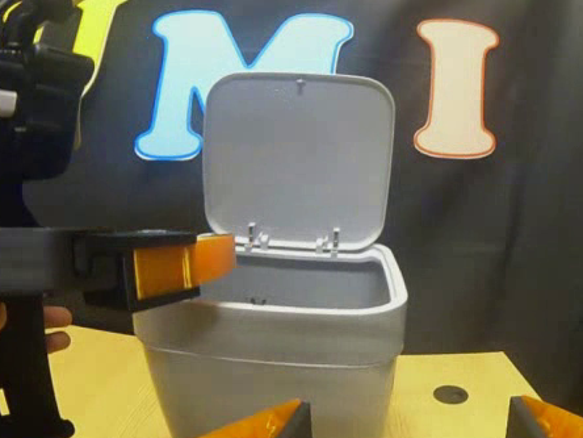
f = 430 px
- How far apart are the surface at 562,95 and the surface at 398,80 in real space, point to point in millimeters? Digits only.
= 324
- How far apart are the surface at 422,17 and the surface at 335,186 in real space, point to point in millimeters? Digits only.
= 458
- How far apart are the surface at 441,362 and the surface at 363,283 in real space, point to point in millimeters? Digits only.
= 318
